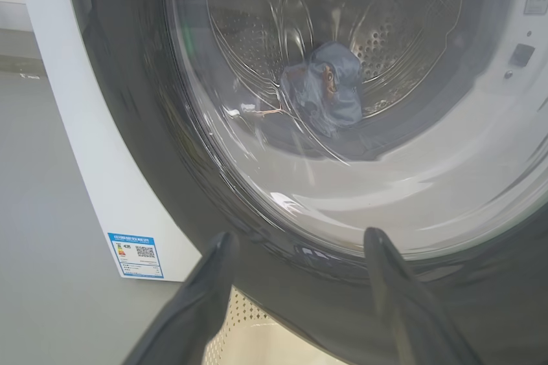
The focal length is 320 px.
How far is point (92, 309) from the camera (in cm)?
48.6
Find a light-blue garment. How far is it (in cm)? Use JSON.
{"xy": [326, 105], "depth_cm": 40.3}
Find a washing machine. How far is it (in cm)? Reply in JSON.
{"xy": [487, 58], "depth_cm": 33.1}
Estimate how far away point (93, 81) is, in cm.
30.8
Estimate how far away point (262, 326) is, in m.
0.513
